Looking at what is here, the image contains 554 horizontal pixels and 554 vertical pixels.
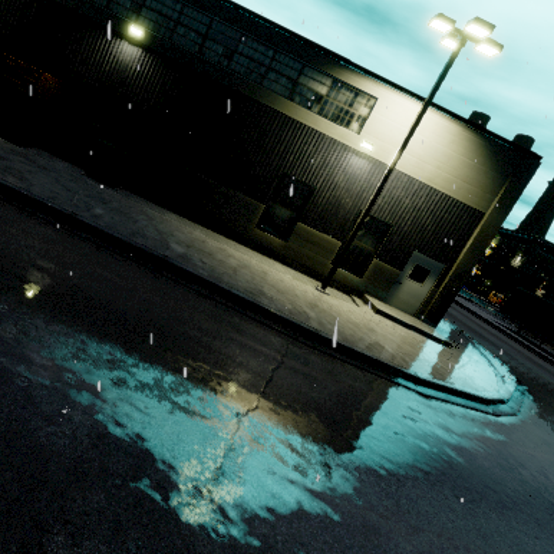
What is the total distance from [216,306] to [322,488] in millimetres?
5101

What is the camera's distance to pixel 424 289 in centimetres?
2045

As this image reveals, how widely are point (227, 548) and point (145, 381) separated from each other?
238 cm

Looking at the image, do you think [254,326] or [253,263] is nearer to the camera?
[254,326]

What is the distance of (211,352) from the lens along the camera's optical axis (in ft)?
25.5

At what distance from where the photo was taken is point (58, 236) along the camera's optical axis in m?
9.12

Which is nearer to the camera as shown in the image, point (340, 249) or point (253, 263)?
point (253, 263)

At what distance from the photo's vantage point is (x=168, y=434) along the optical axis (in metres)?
5.10

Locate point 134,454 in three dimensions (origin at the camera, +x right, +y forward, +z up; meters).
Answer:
(-1.45, 4.50, -1.78)

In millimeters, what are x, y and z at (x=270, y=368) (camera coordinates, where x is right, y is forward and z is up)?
(-170, 8506, -1659)

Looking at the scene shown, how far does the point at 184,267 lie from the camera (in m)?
10.6

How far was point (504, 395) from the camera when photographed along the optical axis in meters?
15.5

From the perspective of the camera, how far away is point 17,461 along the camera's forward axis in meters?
3.64

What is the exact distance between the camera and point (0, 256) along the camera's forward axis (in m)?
6.90

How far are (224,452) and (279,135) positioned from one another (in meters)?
14.9

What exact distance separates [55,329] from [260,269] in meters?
9.73

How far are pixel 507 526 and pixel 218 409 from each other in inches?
193

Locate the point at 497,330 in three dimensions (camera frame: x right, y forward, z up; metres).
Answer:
(17.56, 40.95, -4.35)

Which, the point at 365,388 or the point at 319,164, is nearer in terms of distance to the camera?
the point at 365,388

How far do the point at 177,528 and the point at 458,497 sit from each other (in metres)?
5.33

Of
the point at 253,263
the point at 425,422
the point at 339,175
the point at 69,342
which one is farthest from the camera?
the point at 339,175

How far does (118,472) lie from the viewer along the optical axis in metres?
4.16

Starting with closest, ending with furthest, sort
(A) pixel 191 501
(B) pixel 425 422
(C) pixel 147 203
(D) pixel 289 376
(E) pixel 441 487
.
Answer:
(A) pixel 191 501
(E) pixel 441 487
(D) pixel 289 376
(B) pixel 425 422
(C) pixel 147 203
